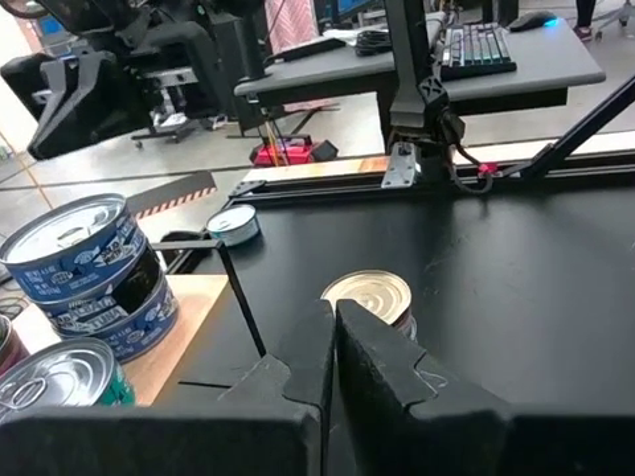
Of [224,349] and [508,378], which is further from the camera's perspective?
[224,349]

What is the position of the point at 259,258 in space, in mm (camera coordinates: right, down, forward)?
(-88, 31, 644)

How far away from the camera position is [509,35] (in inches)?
46.02

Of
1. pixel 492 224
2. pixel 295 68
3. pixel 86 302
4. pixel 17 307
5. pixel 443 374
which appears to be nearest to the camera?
pixel 443 374

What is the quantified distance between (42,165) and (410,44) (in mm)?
5393

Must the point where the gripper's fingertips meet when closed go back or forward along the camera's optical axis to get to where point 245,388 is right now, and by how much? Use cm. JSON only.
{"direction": "back", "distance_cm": 4.8}

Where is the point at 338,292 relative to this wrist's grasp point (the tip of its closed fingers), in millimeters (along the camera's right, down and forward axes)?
(15, 34, 313)

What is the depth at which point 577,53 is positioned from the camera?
36.12 inches

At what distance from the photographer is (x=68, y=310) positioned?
0.865ft

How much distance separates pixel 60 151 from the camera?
10.73 inches

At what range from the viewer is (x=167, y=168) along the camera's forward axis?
12.126 ft

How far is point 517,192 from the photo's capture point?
642mm

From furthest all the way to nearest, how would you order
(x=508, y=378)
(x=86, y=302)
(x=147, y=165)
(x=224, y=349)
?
1. (x=147, y=165)
2. (x=224, y=349)
3. (x=508, y=378)
4. (x=86, y=302)

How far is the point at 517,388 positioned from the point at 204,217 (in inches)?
101.12

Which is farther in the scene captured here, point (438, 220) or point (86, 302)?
point (438, 220)

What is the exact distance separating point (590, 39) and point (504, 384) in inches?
191.21

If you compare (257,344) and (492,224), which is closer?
(257,344)

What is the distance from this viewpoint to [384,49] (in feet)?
3.272

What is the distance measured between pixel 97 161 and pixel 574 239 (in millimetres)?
4782

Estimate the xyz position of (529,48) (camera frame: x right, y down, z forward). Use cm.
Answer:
(49.8, -44.7, 103.2)

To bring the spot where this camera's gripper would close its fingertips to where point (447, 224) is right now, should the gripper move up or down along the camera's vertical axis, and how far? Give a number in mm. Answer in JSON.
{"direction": "up", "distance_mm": 39}

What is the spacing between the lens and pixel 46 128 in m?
0.268

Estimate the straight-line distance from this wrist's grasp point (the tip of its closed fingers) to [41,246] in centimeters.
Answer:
22.8

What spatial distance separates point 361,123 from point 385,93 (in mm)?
2480

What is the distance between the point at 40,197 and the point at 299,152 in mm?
3022

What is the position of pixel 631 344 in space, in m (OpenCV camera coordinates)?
(0.279, 0.095, 0.393)

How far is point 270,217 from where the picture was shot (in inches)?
29.27
